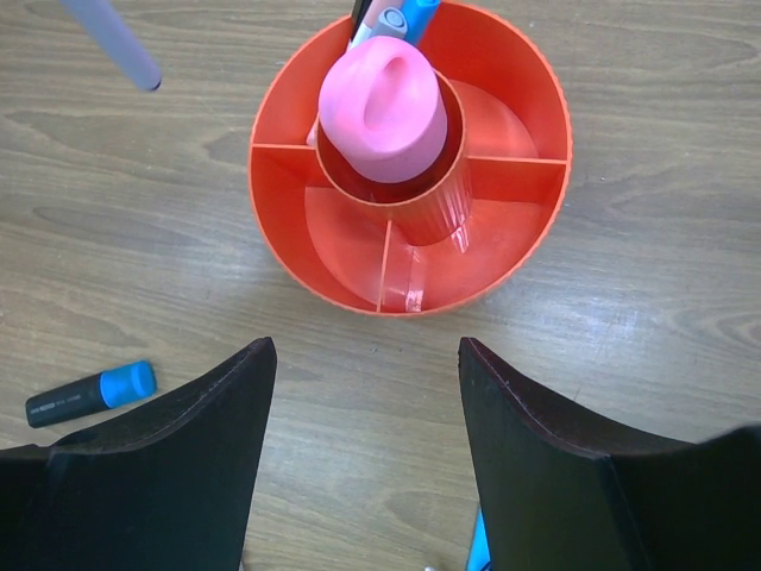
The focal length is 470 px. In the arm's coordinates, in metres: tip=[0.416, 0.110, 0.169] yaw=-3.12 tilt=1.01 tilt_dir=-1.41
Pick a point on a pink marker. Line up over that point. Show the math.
Pink marker: pixel (382, 106)
Where the gripper would land: (426, 347)
Error right in the image ≈ 0.009 m (measured parallel to the ground, though from here the point appears left of the landing spot)
Error up in the image ≈ 0.078 m
Image right, in the arm's axes = (cos(yaw), sin(yaw)) = (cos(-3.12), sin(-3.12)) = (-1.000, -0.022)
Image up, in the arm's axes = (-sin(yaw), cos(yaw)) = (0.022, -1.000)
Move = error right × image right + error up × image up = 0.009 × (-1.000, -0.022) + 0.078 × (0.022, -1.000) = (-0.007, -0.078) m
Target = tip + move = (0.416, 0.110) + (-0.007, -0.078) = (0.409, 0.032) m
Length of the move = √((-0.007)² + (-0.078)²) = 0.078 m
Lined up before the move (within 0.02 m)? 0.078 ≥ 0.02, so no
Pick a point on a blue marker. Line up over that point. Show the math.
Blue marker: pixel (117, 387)
Where the gripper would land: (426, 347)
Error right in the image ≈ -0.214 m
Error up in the image ≈ -0.025 m
Image right, in the arm's axes = (cos(yaw), sin(yaw)) = (cos(-3.12), sin(-3.12)) = (-1.000, -0.022)
Image up, in the arm's axes = (-sin(yaw), cos(yaw)) = (0.022, -1.000)
Move = error right × image right + error up × image up = -0.214 × (-1.000, -0.022) + (-0.025) × (0.022, -1.000) = (0.213, 0.030) m
Target = tip + move = (0.416, 0.110) + (0.213, 0.030) = (0.629, 0.140) m
Length of the move = √(0.213² + 0.030²) = 0.215 m
Lined up before the move (within 0.02 m)? 0.215 ≥ 0.02, so no
